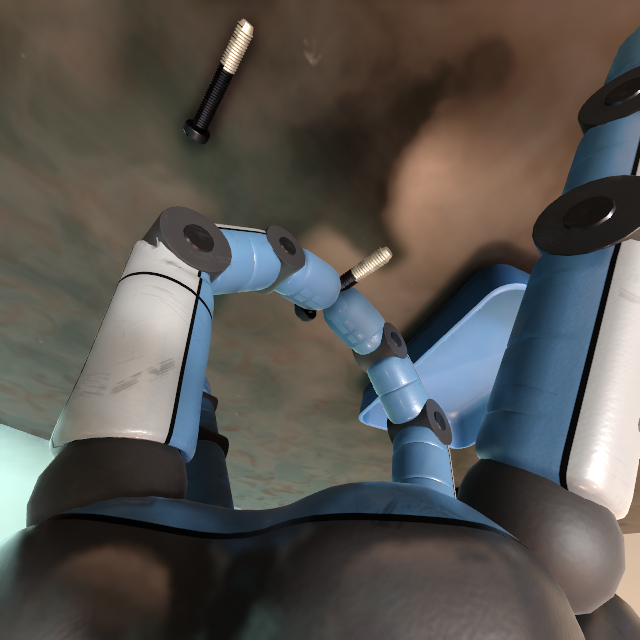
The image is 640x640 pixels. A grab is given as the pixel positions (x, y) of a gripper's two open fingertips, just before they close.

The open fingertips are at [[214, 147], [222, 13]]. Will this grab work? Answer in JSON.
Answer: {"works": false, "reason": "slips"}

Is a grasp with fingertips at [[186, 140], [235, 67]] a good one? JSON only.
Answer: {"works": false, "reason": "finger_hits_object"}

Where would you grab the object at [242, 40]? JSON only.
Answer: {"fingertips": [[182, 54], [254, 110]]}

